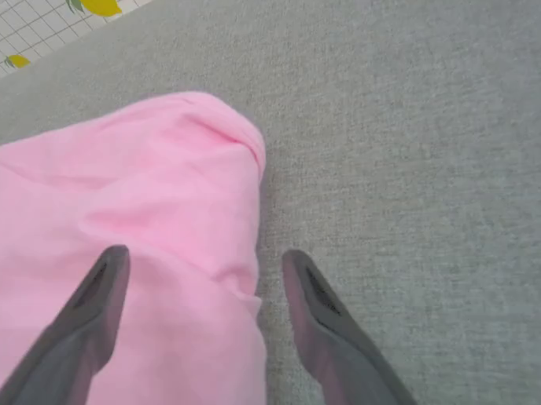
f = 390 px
Q: camera to the spot at pixel (192, 18) distance pls
[m] A rough figure will do.
A: Close to 0.29 metres.
Q: For my depth test, please say which of the spot at pixel (399, 49) and the spot at pixel (281, 14) is the farther object.
A: The spot at pixel (281, 14) is farther.
Q: Work out whether the spot at pixel (23, 48) or the spot at pixel (87, 190) is the more distant one.
A: The spot at pixel (23, 48) lies farther out.
Q: How far does the camera sit from the spot at pixel (9, 333) (m)? A rough figure will do.
A: Estimated at 0.12 metres.
Q: distance camera the spot at pixel (516, 304)
[m] A rough figure will do.
A: Maybe 0.12 metres.
